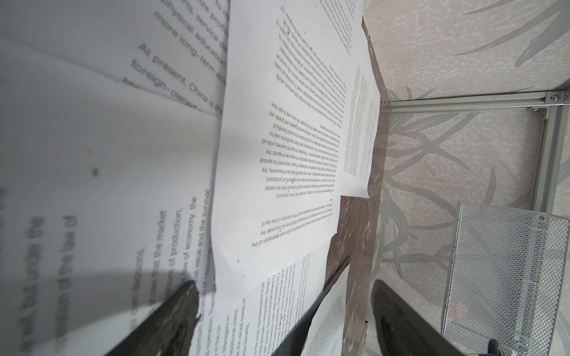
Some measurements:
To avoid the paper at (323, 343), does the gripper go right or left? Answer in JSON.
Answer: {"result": "left"}
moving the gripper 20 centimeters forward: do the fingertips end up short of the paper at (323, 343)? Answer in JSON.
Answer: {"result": false}
